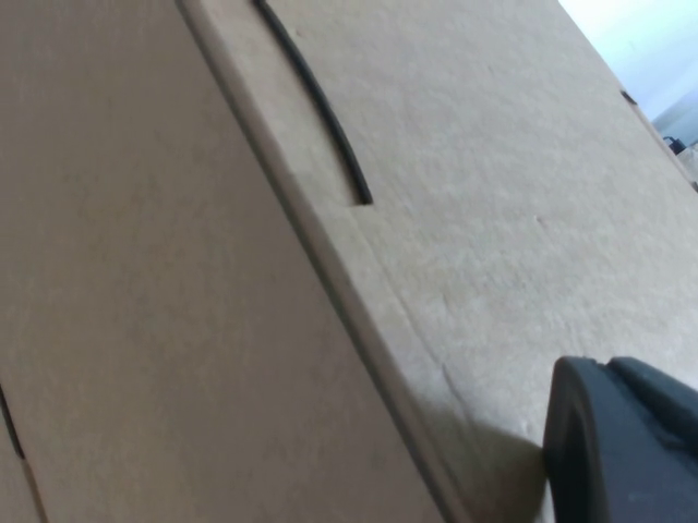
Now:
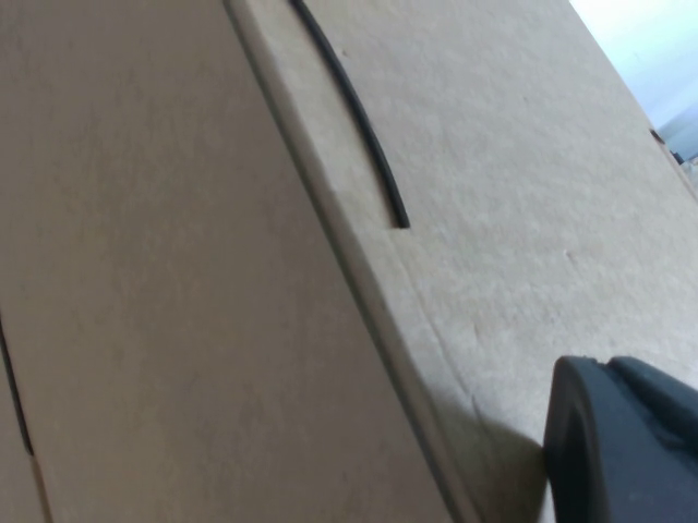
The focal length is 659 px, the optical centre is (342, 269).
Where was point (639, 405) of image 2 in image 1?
on the gripper
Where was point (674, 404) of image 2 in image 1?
on the gripper
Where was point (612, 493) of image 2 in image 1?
on the gripper
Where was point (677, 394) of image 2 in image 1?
on the gripper
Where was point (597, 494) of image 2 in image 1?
on the gripper
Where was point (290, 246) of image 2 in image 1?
[277, 274]
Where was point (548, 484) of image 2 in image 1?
on the gripper
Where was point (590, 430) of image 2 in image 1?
on the gripper
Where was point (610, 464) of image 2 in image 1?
on the gripper
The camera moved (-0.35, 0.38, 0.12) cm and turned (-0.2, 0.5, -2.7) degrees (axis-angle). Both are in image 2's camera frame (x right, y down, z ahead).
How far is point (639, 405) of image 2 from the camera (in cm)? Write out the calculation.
Match in image 1: it moves with the camera, so can't triangulate
Depth ~ 9.7 cm
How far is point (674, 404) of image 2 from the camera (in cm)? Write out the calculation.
Match in image 1: it moves with the camera, so can't triangulate
Depth ~ 9.4 cm
